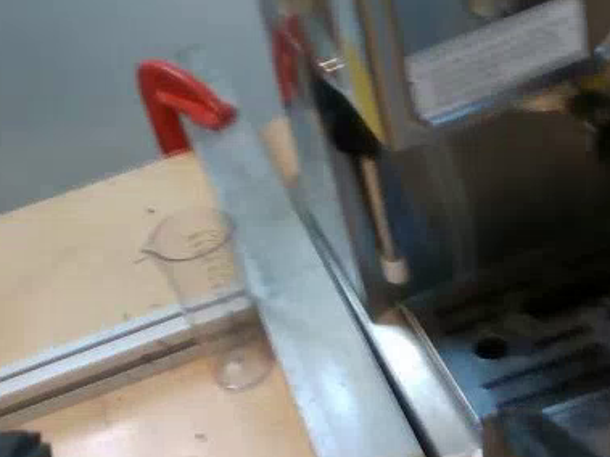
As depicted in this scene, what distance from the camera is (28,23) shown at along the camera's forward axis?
116.7 cm

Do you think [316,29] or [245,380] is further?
[245,380]

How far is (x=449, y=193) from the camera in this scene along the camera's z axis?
1.780 ft

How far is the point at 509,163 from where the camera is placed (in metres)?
0.543

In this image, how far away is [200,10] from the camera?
1.226m

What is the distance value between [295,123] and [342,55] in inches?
7.19

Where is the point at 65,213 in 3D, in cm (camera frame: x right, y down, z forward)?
(-20.6, -1.3, 83.1)

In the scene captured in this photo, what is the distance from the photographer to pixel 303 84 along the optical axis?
1.666ft

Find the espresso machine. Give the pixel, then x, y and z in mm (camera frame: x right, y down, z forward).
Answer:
[475,7], at (61, -79, 362)

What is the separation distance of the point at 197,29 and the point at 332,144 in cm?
77.7

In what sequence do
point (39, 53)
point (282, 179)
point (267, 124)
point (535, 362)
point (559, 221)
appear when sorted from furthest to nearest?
point (39, 53) > point (267, 124) > point (282, 179) > point (559, 221) > point (535, 362)

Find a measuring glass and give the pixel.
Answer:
(210, 292)

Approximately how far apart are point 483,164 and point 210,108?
302mm

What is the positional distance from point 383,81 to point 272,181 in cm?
34.5

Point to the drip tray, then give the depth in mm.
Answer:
[588, 338], 514 mm

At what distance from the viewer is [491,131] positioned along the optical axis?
0.529 metres

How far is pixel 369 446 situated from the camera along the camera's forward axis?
1.620ft

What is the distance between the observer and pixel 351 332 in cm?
56.3

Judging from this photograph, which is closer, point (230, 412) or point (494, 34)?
point (494, 34)

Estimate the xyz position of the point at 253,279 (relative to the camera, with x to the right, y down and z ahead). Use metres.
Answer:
(-0.033, 0.032, 0.623)
